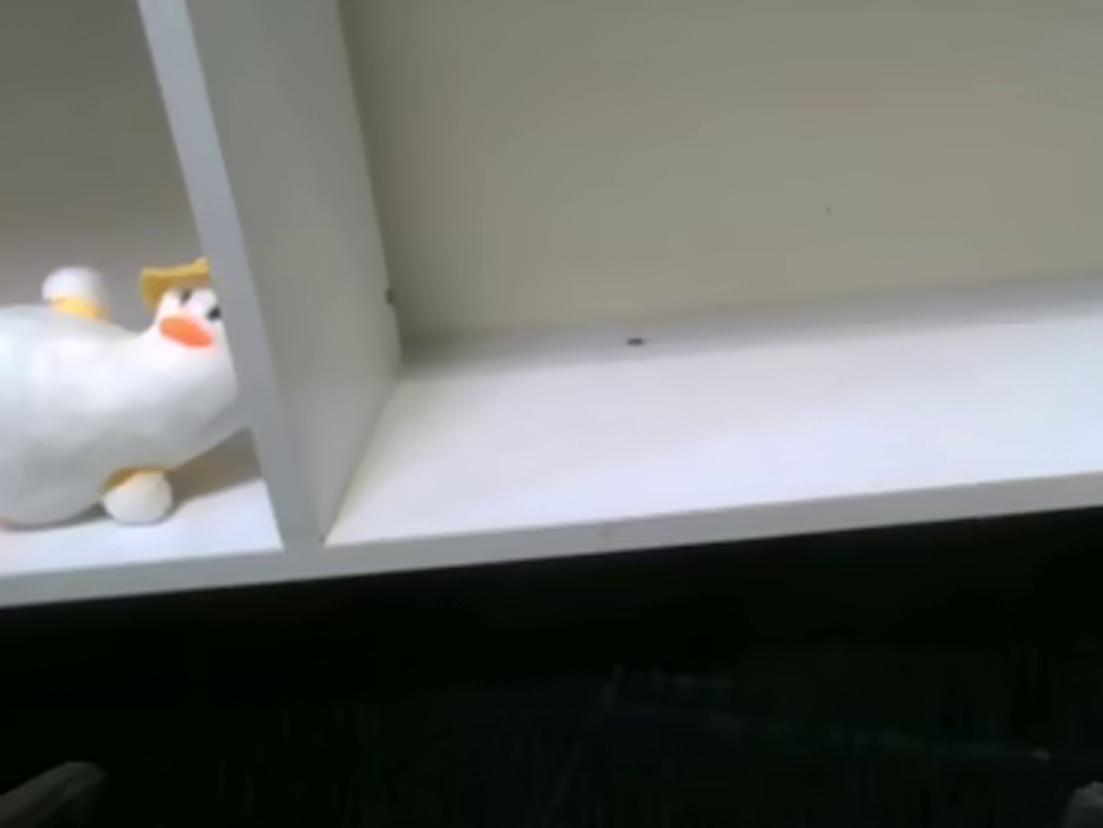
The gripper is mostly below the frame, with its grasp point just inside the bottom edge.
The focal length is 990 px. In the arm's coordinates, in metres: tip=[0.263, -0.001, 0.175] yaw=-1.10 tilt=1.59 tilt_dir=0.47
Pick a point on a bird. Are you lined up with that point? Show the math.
Bird: pixel (85, 418)
Going straight down, the gripper lands: below the image
Error right in the image: about -0.173 m
Error up in the image: about 0.215 m
Image right, in the arm's axes = (cos(yaw), sin(yaw)) = (cos(-1.10), sin(-1.10)) = (0.454, -0.891)
Image up, in the arm's axes = (-sin(yaw), cos(yaw)) = (0.891, 0.454)
Move = error right * image right + error up * image up = -0.173 * (0.454, -0.891) + 0.215 * (0.891, 0.454) = (0.113, 0.252) m
New position = tip + move = (0.263, -0.001) + (0.113, 0.252) = (0.376, 0.251) m
Length of the move = sqrt(0.113^2 + 0.252^2) = 0.276 m
Lined up (within 0.02 m)? 0.276 >= 0.02, so no
